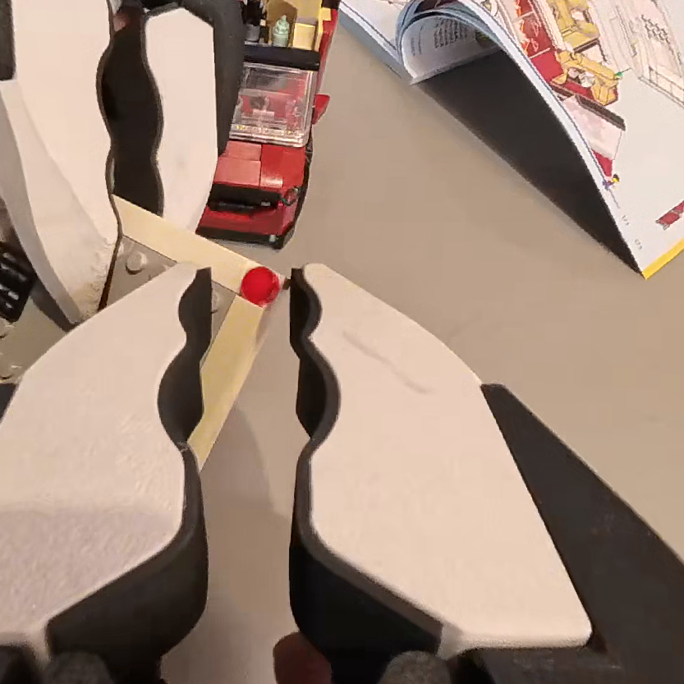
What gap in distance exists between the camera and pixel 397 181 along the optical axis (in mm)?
289

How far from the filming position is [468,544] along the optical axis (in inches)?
2.96

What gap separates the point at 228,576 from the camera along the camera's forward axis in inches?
7.38

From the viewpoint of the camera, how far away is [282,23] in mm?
244

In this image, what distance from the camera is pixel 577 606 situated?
2.78 inches

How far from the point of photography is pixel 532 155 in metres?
0.32

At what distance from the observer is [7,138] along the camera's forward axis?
13.3 centimetres
